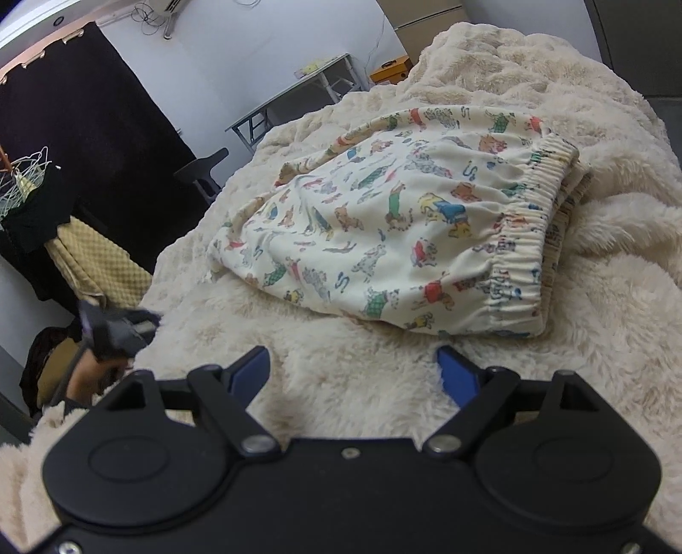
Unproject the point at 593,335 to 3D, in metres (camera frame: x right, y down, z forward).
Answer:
(0.119, 0.028, 0.122)

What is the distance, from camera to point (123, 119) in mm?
1701

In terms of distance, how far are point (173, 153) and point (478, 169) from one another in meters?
2.562

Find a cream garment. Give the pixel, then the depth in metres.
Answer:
[384,226], 0.177 metres

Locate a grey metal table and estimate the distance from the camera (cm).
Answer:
(322, 69), 162.6 cm

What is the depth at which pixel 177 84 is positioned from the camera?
2108 millimetres

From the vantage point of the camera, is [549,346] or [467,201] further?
[467,201]

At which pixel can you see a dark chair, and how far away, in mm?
(205,171), 1634 mm

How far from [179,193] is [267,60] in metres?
1.279

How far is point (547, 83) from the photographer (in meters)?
0.394

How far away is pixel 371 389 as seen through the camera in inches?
5.98

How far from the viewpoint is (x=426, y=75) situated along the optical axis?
560 mm

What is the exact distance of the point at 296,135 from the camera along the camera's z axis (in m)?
1.283

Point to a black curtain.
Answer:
[85,128]

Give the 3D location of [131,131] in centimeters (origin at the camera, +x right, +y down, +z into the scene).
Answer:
(-167.1, -110.6, 175.9)

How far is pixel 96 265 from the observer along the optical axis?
1.182 metres

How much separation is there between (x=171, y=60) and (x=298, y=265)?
10.355ft

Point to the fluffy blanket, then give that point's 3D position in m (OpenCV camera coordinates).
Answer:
(341, 384), at (-0.006, 0.055, 0.161)

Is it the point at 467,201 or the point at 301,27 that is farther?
the point at 301,27

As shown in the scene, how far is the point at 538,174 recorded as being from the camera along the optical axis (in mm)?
151

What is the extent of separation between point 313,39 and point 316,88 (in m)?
0.461

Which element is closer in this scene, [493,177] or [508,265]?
[508,265]
